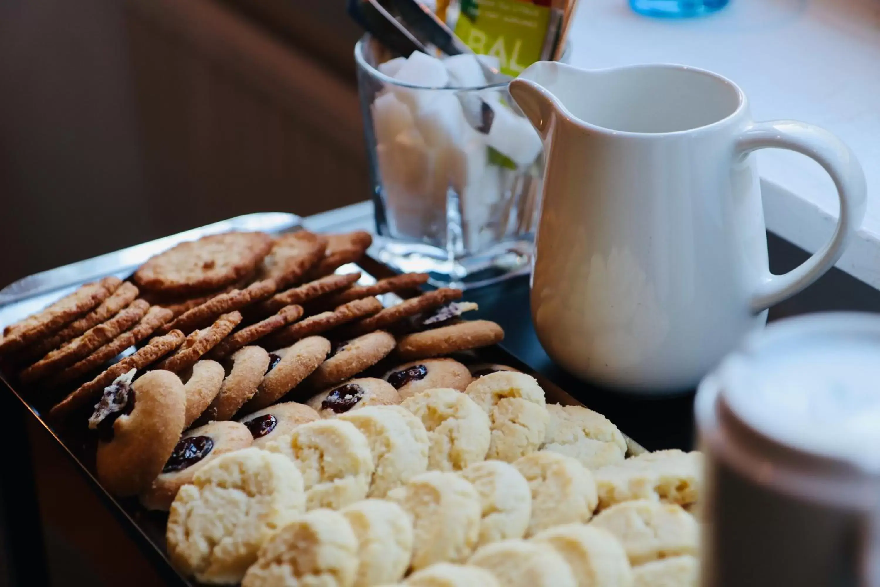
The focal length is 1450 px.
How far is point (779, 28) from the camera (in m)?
0.772
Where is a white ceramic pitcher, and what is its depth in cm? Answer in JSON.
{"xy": [661, 220], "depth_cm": 50.8}
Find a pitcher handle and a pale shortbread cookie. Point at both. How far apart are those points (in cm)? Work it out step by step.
Pitcher handle: at (845, 193), depth ≈ 49.6 cm
Pale shortbread cookie: at (329, 461), depth ≈ 48.9 cm
Offset across the image ≈ 19.9 cm
Depth offset = 49.6 - 48.9 = 0.7 cm
Straight-line distance = √(offset across the image² + depth offset²) = √(19.9² + 0.7²) = 19.9 cm
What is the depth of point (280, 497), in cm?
47.3
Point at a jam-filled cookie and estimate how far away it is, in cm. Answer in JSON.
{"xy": [137, 429], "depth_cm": 51.4}
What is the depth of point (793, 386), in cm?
32.0
